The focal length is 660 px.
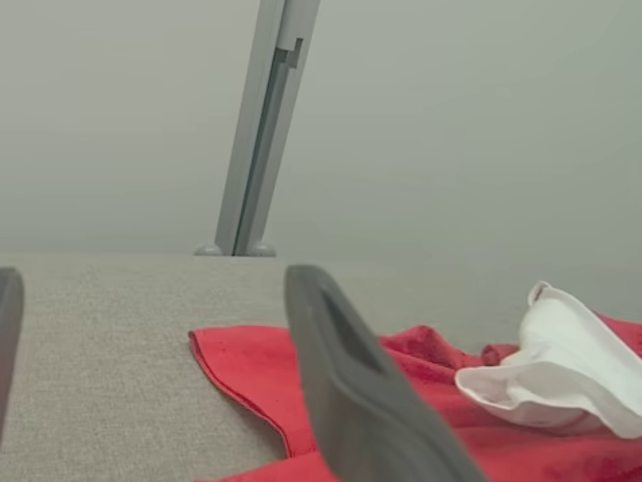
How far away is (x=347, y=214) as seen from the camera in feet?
2.988

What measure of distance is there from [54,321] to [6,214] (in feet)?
1.217

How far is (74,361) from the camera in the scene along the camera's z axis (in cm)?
33.1

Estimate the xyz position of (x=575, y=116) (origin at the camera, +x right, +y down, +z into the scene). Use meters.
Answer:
(0.330, -0.167, 0.980)

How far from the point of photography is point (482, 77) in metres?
0.893

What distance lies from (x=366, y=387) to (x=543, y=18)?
35.27 inches

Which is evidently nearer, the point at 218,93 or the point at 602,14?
the point at 218,93

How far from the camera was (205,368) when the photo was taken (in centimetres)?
34.9

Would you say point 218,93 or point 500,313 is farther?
point 218,93

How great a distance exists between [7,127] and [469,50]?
55.7cm

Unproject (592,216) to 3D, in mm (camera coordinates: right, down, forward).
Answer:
(384, -38, 1084)

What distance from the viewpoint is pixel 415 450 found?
0.076m

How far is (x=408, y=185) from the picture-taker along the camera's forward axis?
3.045ft

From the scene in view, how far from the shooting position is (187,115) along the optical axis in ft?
2.399

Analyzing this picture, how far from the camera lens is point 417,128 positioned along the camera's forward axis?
891 millimetres

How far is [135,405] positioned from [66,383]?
3.6cm

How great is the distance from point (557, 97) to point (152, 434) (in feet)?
2.642

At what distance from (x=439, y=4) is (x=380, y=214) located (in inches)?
10.76

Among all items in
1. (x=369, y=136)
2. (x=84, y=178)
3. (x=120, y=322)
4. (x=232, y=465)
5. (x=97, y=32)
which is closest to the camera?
(x=232, y=465)

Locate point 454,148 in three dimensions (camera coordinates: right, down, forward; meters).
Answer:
(0.168, -0.120, 0.929)

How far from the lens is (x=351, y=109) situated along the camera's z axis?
841mm

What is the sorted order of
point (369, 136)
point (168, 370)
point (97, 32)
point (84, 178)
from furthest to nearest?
point (369, 136)
point (84, 178)
point (97, 32)
point (168, 370)
